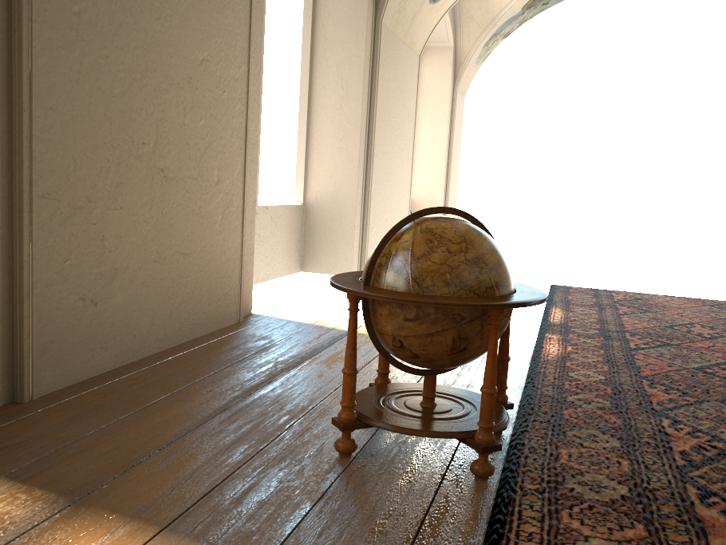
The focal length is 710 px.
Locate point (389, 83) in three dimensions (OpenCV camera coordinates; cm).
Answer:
(47, -334, 1252)

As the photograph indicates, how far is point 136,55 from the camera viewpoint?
5435mm

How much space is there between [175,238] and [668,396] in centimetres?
430

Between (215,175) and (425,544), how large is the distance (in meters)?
4.58

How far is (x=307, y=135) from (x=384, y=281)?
26.9 feet

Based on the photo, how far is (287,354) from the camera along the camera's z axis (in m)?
6.28

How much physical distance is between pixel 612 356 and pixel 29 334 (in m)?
5.14

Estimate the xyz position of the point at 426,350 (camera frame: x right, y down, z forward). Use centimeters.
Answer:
(35, 43, 389)

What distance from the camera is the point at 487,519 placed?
3.35m

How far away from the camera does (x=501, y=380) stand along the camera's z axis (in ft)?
14.8

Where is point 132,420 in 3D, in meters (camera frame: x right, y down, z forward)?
(-1.44, 0.92, 4.40)

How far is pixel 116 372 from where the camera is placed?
543 centimetres

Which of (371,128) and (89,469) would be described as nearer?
(89,469)

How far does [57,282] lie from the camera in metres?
4.82

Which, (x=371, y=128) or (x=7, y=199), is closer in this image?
(x=7, y=199)

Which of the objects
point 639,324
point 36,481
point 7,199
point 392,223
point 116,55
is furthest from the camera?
point 392,223

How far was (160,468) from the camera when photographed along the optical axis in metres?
3.71

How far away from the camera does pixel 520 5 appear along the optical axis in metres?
18.2

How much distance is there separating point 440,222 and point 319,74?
8.18 m

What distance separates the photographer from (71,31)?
15.5 feet

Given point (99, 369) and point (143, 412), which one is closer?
point (143, 412)

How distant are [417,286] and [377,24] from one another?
29.0ft

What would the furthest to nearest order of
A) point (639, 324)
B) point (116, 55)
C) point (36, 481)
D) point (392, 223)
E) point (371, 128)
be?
point (392, 223) > point (371, 128) > point (639, 324) > point (116, 55) > point (36, 481)
